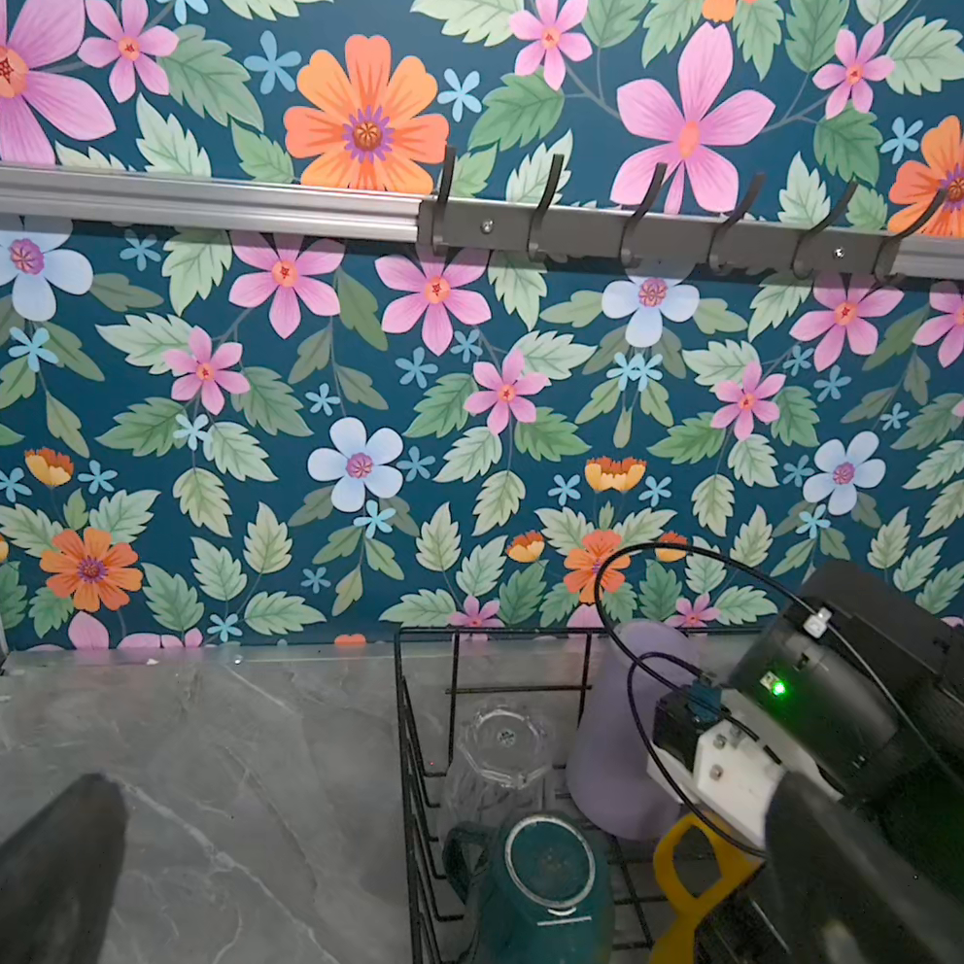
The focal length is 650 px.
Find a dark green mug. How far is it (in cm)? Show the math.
Pixel: (526, 872)
Edge pixels: (472, 922), (611, 910)
Apparent size = sqrt((611 - 472)^2 + (922 - 910)^2) = 140 px
True size: about 7.1 cm
Distance from the camera = focal length * true size / apparent size = 650 * 7.1 / 140 = 33.0 cm
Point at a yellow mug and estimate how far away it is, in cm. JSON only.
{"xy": [694, 908], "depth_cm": 30.2}
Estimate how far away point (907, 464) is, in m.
0.681
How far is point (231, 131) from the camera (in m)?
0.469
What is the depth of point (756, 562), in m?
0.701
